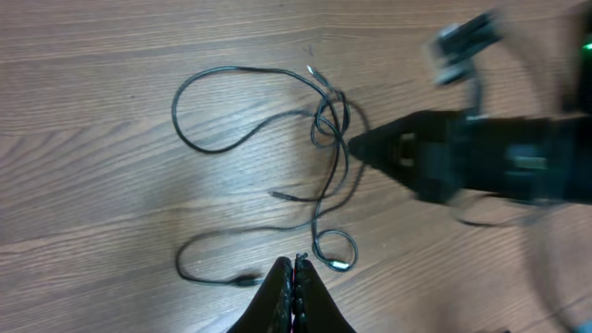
[INFO] the spot at column 71, row 293 observed depth: 364 mm
[INFO] the spot at column 71, row 59 depth estimate: 373 mm
[INFO] the spot at column 172, row 202 depth value: 401 mm
[INFO] the spot at column 412, row 203 distance from viewpoint: 508 mm
[INFO] the spot at column 96, row 202 depth estimate: 375 mm
[INFO] the spot at column 281, row 276 z distance from camera: 79 mm
[INFO] depth of the spot at column 450, row 279: 525 mm
[INFO] 3D dist the spot at column 281, row 276 to the spot at column 96, row 202: 387 mm
